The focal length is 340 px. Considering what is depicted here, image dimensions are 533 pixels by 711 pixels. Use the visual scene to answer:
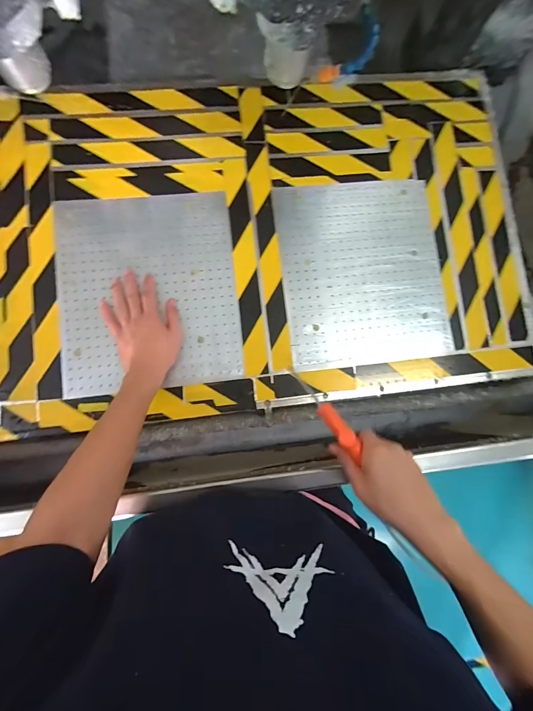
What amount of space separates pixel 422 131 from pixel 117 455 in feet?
2.492

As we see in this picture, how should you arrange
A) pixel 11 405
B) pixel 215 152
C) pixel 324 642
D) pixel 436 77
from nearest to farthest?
pixel 324 642, pixel 11 405, pixel 215 152, pixel 436 77

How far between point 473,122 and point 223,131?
47.4cm

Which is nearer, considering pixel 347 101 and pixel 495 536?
pixel 347 101

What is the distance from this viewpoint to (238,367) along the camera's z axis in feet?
1.846

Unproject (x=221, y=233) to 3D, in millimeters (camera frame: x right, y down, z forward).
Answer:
(-77, -210, 581)

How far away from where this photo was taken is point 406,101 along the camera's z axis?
0.642m

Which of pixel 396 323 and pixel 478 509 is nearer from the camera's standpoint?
pixel 396 323

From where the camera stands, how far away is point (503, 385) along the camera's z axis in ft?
2.017

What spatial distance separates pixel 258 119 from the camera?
60.8cm

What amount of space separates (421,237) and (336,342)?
25.4 cm

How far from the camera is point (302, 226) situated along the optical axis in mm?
600

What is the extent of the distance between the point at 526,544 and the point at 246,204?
1.839 metres

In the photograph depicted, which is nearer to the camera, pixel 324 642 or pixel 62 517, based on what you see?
pixel 62 517

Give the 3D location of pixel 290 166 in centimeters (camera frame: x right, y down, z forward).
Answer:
(4.3, -34.4, 61.3)

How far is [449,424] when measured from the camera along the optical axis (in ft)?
2.553

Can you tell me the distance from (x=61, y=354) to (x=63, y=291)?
0.103m

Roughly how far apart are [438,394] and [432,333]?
11.2 centimetres

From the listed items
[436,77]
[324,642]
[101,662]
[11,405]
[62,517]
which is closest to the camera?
[101,662]

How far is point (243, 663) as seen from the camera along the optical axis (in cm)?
43.7

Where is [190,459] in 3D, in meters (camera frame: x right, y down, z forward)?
(-0.174, 0.237, 0.770)

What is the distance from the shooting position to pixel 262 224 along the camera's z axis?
59.4 centimetres

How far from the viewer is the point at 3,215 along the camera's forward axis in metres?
0.555
